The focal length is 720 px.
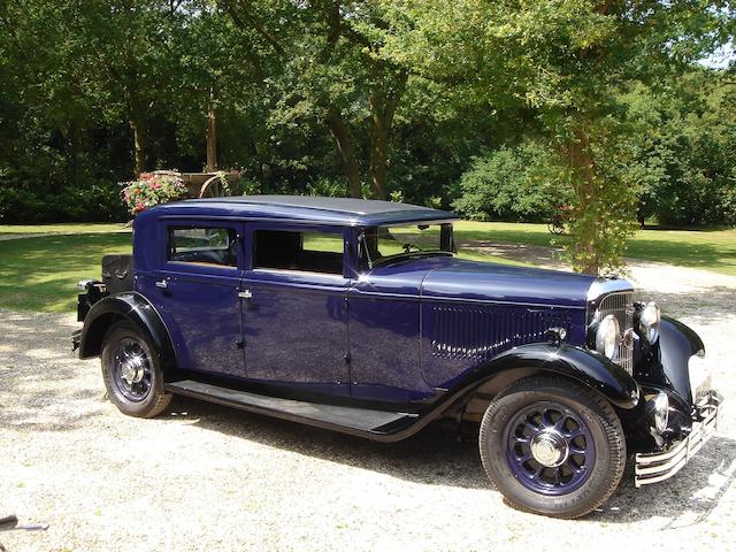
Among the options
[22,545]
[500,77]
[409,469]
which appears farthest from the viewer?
[500,77]

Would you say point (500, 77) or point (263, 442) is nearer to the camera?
point (263, 442)

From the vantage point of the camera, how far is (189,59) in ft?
72.1

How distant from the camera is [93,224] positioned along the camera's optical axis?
3012 cm

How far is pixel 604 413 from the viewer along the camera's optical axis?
3980mm

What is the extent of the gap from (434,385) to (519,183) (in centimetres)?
3670

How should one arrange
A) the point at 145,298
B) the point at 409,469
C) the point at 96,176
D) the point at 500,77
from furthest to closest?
1. the point at 96,176
2. the point at 500,77
3. the point at 145,298
4. the point at 409,469

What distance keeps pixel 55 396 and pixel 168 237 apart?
1.93 meters

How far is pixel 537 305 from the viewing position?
4379 mm

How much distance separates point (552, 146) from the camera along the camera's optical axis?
11477 mm

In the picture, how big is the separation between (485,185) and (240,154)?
1379 cm

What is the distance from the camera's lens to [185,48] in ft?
72.1

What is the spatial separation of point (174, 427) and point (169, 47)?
19935mm

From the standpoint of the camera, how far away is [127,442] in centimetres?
529

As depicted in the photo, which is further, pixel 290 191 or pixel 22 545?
pixel 290 191

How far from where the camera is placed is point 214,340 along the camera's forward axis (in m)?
5.49

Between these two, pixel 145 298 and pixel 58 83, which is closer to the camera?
pixel 145 298

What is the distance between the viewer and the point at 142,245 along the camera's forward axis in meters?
5.96

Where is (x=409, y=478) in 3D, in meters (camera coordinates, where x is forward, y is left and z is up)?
(4.70, -0.27, -1.32)

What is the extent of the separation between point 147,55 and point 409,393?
70.0 feet

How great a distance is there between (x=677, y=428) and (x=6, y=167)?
95.5 ft

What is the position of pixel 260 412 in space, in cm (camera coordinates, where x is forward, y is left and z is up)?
(512, 76, -96)

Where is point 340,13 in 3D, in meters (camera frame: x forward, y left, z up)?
(21.31, 0.80, 7.75)
